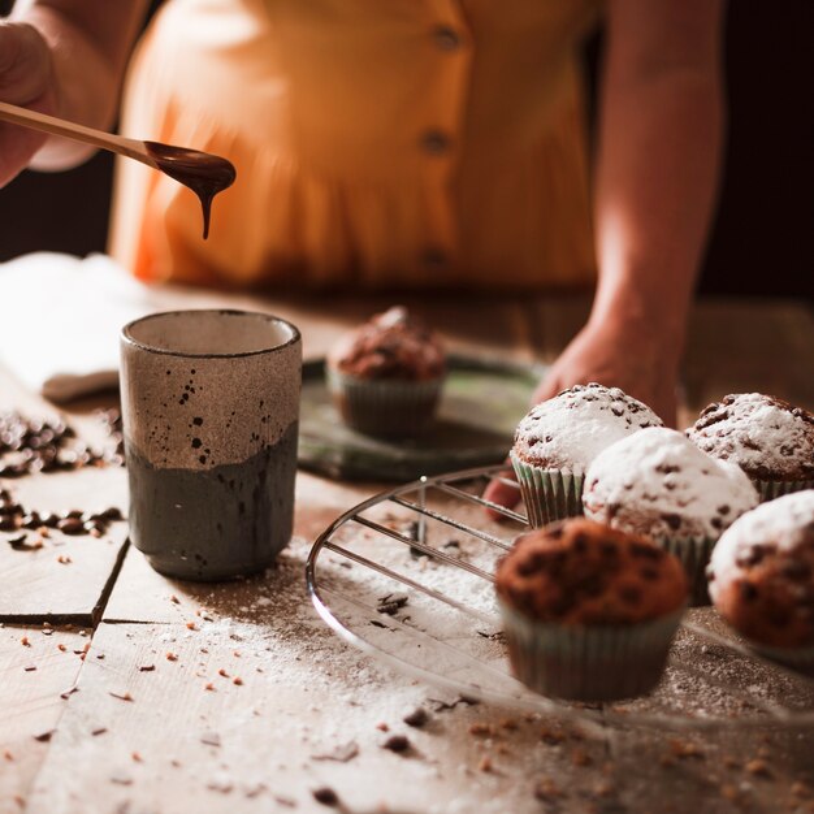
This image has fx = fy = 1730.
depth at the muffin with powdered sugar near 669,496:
0.672 m.
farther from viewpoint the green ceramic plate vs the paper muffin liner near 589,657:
The green ceramic plate.
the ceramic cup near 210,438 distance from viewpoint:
0.737 m.
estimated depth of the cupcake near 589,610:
0.614 m.
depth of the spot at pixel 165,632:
0.723 m.
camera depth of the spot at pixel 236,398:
0.735 m.
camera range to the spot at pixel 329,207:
1.150 m.
